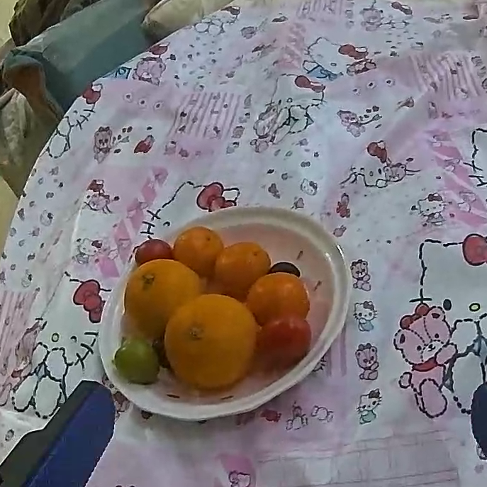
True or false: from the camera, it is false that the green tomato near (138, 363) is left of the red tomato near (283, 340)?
False.
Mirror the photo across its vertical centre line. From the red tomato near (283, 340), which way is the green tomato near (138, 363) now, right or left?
Right.
